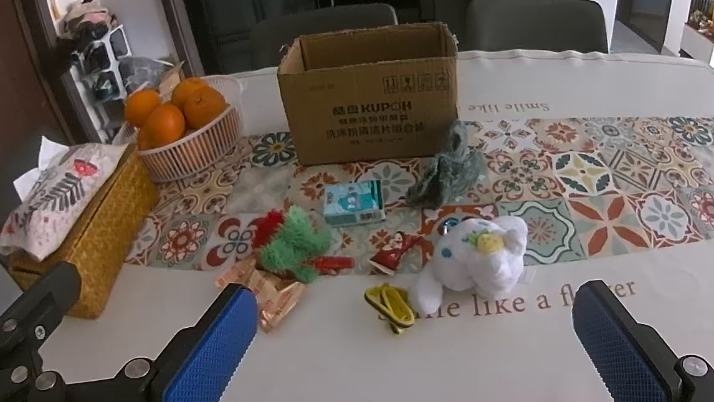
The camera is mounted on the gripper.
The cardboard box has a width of 22.8cm.
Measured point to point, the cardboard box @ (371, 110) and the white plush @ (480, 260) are 25.0cm apart.
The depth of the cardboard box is 49.4cm.
